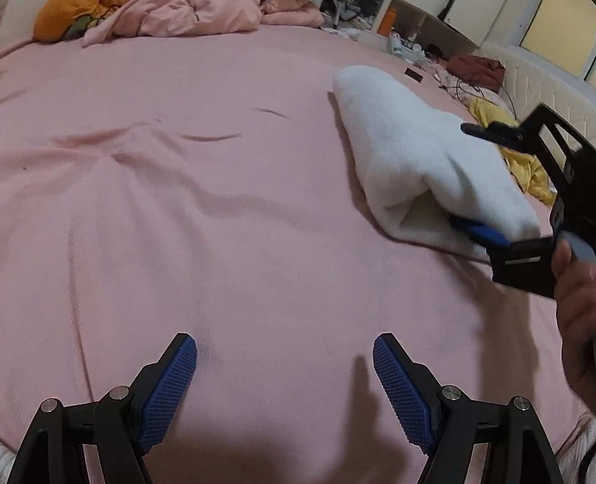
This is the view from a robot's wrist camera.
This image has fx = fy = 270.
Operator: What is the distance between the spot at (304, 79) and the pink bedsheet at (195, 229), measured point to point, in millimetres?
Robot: 353mm.
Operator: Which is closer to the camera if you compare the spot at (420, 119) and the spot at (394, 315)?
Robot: The spot at (394, 315).
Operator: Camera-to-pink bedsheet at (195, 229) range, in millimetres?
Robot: 152mm.
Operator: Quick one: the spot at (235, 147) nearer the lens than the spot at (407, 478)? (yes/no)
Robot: No.
